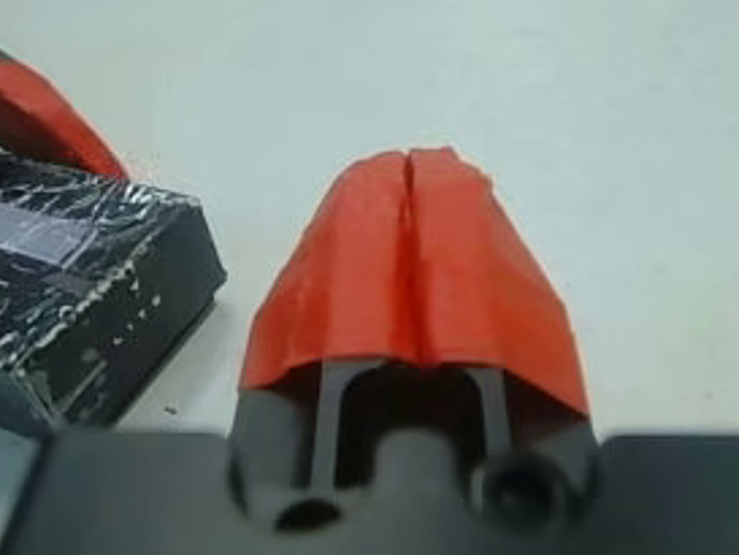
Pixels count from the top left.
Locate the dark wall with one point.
No dark wall in view
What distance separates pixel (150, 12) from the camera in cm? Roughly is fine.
31 cm
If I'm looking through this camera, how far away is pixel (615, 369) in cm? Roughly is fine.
16 cm
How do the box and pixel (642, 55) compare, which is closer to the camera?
The box
